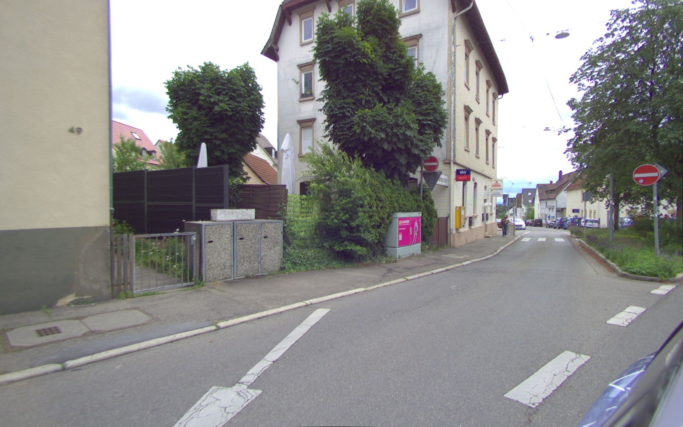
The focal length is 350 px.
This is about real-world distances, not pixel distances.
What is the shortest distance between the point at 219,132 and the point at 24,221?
1334 centimetres

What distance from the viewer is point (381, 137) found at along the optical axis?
11743 millimetres

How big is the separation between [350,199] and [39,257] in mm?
7204

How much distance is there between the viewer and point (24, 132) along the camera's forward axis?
5233 mm

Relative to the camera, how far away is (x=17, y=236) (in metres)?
5.15

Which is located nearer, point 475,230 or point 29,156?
point 29,156

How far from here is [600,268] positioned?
9.85 meters

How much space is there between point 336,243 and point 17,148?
23.6ft

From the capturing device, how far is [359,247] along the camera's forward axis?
10000mm

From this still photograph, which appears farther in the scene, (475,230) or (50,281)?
(475,230)

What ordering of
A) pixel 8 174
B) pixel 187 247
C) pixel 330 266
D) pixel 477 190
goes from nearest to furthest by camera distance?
pixel 8 174 → pixel 187 247 → pixel 330 266 → pixel 477 190

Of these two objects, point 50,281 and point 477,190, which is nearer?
point 50,281

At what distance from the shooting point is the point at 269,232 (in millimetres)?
8538

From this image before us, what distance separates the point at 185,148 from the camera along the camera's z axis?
62.0 feet

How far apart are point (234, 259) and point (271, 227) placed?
1.21 meters

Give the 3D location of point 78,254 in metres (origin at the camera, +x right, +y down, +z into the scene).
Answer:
(-4.19, 0.70, 5.72)

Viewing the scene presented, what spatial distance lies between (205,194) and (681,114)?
18.4 m

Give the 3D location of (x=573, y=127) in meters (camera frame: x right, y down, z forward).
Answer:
(12.36, -4.13, 18.48)

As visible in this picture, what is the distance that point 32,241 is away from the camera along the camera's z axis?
5.29 metres

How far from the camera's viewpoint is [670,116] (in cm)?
1237

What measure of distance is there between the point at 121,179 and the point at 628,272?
15192mm

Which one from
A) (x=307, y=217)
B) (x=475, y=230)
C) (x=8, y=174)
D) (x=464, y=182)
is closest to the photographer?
(x=8, y=174)

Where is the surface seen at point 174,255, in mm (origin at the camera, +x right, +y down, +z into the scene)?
(-3964, 1073, 8609)
